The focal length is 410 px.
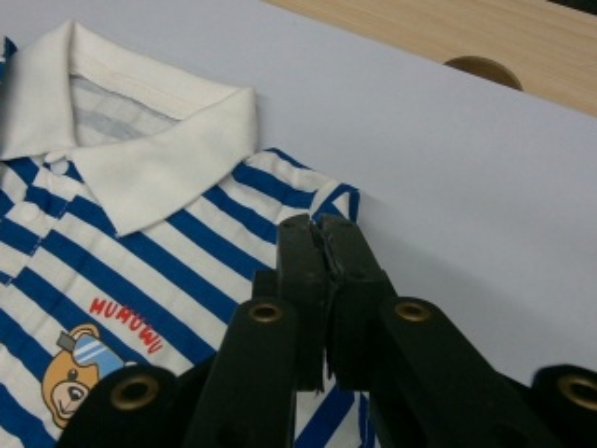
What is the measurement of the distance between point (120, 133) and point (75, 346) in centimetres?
9.8

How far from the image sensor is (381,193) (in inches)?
7.01

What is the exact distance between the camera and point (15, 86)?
19.6cm

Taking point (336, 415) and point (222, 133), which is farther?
point (222, 133)

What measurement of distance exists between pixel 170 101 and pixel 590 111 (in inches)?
8.65

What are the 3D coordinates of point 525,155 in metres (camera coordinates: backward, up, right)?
(-0.184, 0.030, 0.100)

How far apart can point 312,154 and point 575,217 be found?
0.371 ft

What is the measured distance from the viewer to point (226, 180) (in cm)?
17.8

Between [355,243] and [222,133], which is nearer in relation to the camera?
[355,243]

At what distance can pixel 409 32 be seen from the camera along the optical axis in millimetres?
246

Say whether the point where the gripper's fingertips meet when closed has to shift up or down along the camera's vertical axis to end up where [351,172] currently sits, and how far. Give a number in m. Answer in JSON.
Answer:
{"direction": "up", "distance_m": 0.029}

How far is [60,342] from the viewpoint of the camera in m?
0.154

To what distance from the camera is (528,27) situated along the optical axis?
24.6 cm

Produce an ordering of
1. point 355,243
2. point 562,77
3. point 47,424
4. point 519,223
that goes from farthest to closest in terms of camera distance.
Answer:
point 562,77, point 519,223, point 47,424, point 355,243

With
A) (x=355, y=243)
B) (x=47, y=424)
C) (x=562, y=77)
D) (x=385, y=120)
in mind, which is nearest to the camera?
(x=355, y=243)

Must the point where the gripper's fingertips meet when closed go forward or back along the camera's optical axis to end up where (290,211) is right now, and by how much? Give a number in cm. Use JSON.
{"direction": "forward", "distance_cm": 6.1}

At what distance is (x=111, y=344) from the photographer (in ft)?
0.504

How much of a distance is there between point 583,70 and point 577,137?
75 millimetres

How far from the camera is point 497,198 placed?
0.578ft

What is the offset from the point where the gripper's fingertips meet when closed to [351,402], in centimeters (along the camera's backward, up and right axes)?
(-3.3, -5.7, 1.5)

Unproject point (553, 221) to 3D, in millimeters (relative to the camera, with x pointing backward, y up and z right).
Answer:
(-172, 1, 105)

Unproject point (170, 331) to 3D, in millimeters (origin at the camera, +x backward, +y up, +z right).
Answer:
(-156, -42, -50)

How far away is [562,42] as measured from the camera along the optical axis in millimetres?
241

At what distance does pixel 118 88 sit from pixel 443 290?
17.7 cm

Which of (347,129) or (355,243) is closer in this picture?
(355,243)

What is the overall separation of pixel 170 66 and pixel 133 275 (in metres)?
0.107

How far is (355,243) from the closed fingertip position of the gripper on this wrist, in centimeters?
2.9
